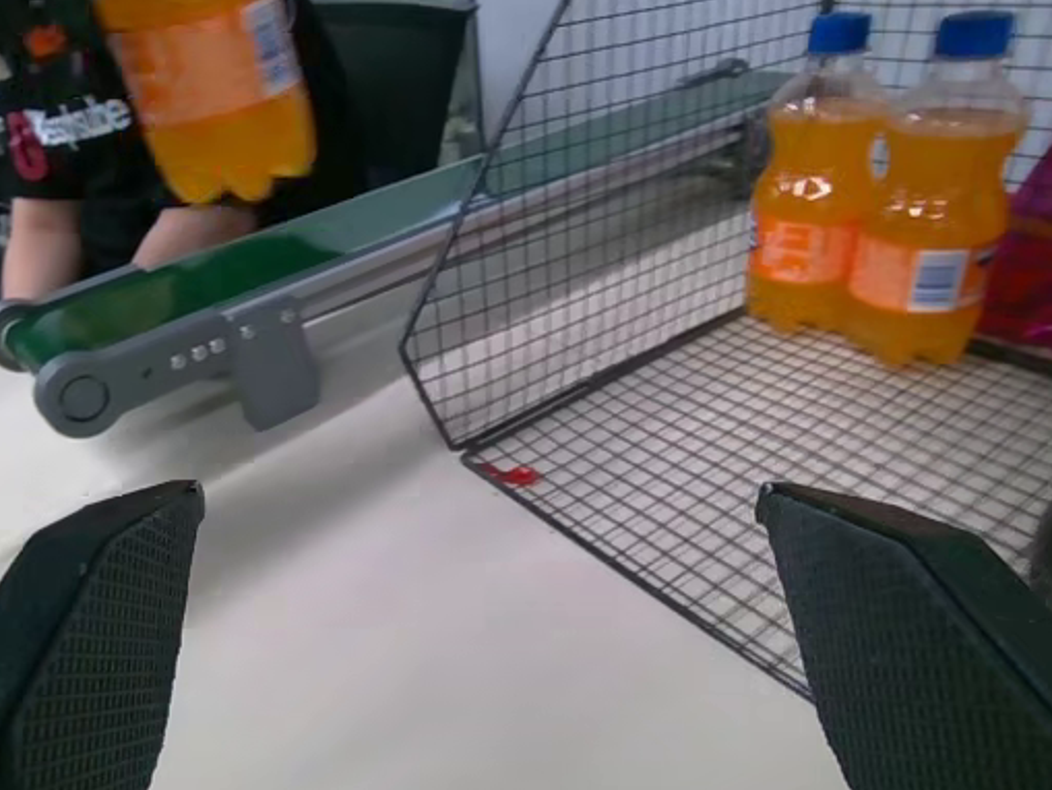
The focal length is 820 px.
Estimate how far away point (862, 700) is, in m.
0.08
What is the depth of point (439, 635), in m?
0.31
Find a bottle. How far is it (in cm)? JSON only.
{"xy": [931, 234], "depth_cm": 37.5}
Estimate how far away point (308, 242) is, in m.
0.48
